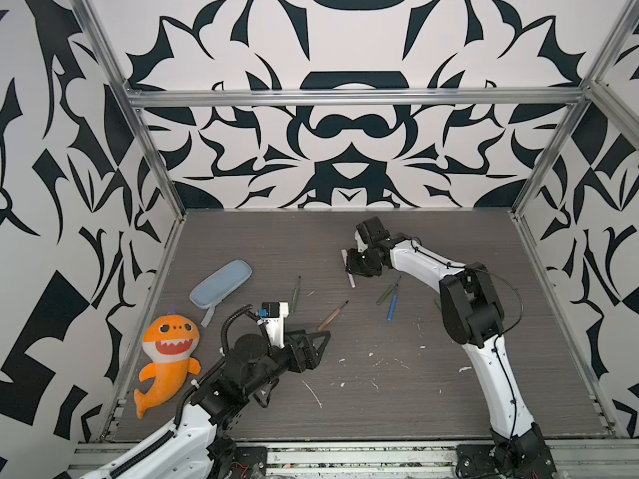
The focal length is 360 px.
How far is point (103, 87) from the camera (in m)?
0.903
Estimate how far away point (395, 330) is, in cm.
96.4
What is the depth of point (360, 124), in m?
1.045
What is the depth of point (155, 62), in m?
0.906
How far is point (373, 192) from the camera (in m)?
1.247
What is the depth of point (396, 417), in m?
0.817
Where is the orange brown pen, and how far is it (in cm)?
(336, 312), 98.1 cm
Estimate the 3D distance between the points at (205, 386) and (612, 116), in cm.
106.3
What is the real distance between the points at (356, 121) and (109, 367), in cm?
92.8
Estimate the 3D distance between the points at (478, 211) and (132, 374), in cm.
117.6
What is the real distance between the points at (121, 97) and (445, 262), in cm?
92.8
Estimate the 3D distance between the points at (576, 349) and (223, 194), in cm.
117.5
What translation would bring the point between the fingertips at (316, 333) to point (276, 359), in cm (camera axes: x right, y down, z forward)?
-7.0, 2.6, -10.2
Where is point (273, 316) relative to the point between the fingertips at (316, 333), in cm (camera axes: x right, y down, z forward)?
-8.1, -5.4, -8.6
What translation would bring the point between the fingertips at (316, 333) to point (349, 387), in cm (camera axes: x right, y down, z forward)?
7.6, 14.6, 7.0
